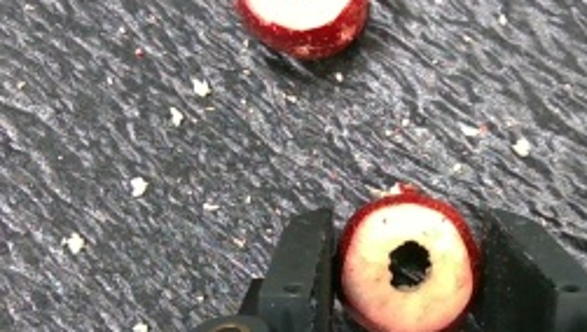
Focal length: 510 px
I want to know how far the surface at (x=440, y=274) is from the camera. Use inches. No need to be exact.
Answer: About 3 in.
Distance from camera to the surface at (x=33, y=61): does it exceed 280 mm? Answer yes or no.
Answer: No
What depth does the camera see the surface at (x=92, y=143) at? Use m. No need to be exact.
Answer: 0.14 m.
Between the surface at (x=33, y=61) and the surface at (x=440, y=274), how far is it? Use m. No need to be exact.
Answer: Just about 0.12 m.
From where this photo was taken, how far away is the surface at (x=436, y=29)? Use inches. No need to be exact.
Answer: It's about 5 in away.
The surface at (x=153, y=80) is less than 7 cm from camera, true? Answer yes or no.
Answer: No
